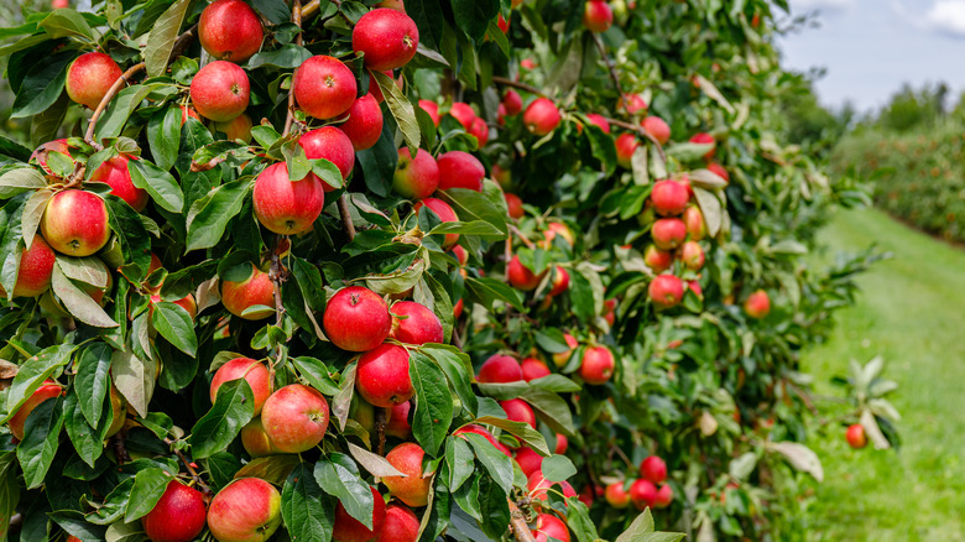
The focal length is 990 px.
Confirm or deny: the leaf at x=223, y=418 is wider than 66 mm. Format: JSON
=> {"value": false}
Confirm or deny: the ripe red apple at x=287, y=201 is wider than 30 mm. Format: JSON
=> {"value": true}
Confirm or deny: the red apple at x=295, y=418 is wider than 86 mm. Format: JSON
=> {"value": false}
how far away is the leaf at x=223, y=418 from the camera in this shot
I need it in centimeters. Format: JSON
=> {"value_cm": 98.6}
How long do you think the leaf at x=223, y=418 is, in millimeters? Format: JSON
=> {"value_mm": 89}
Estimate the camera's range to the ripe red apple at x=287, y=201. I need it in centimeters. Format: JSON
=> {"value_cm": 99.0}
